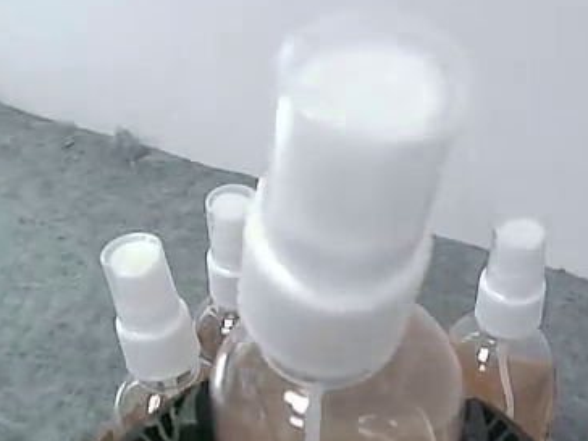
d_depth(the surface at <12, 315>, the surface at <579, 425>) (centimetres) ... 6.7
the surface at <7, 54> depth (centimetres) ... 60.7
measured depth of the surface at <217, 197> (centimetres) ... 24.4
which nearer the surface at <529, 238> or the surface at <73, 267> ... surface at <529, 238>
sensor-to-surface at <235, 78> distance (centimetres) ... 50.3
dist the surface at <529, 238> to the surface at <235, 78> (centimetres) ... 31.5
